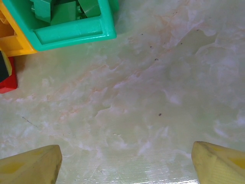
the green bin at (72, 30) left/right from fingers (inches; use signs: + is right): -2.6
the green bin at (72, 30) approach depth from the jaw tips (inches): 5.2
